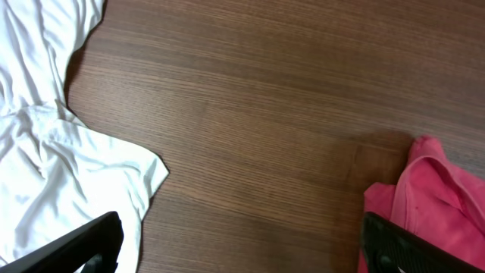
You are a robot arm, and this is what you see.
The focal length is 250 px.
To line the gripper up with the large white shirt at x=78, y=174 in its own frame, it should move 15.8 cm to the left and 6.4 cm down.
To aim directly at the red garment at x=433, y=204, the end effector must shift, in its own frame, down.
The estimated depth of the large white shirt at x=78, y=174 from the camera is 23.6 cm.
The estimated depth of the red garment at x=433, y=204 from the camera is 21.8 cm.
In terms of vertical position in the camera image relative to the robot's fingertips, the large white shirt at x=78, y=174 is further up.
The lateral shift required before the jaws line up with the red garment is 17.2 cm to the right.
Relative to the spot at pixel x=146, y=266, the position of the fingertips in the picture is higher.
